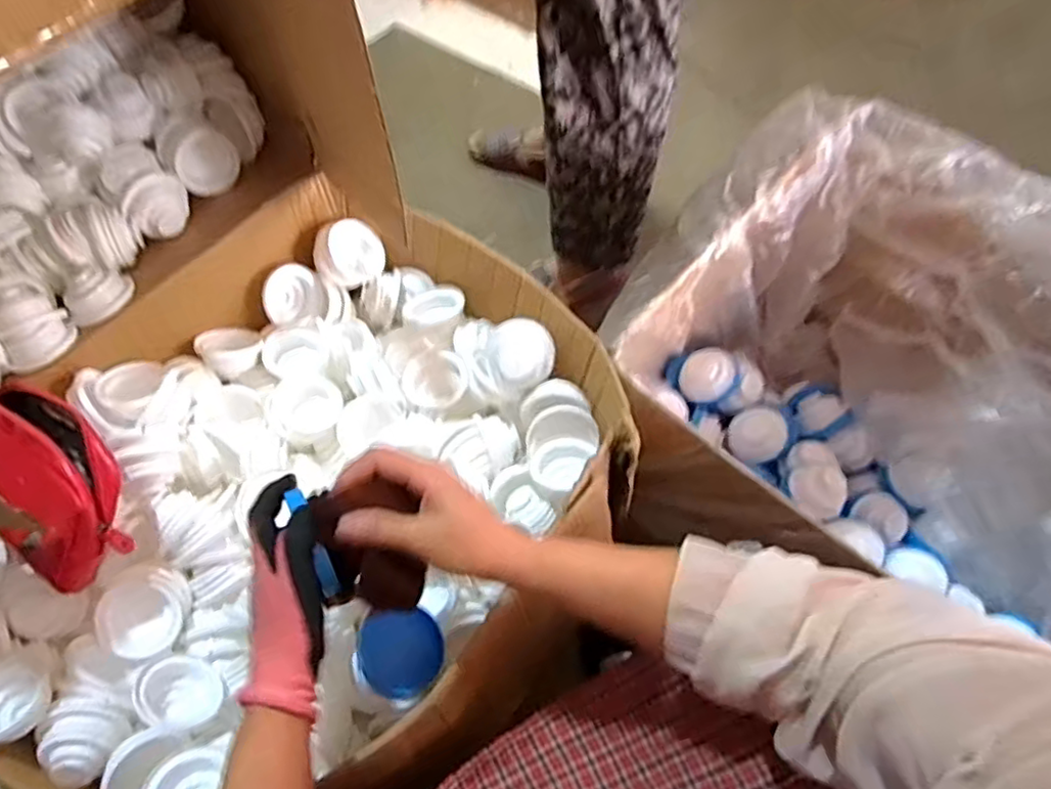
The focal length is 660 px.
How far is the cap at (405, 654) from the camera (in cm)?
59.8
